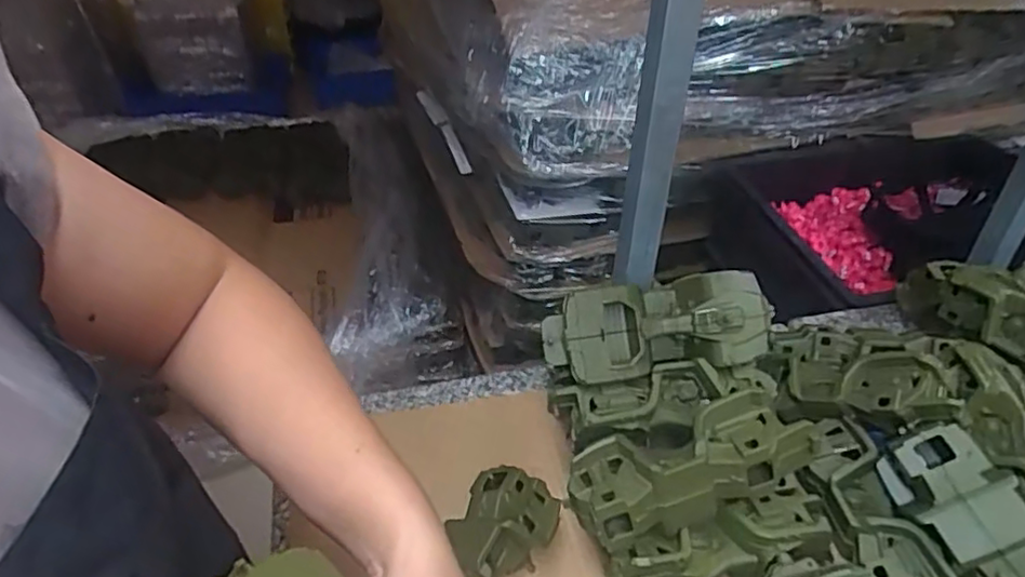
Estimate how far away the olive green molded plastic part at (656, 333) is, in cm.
57.7
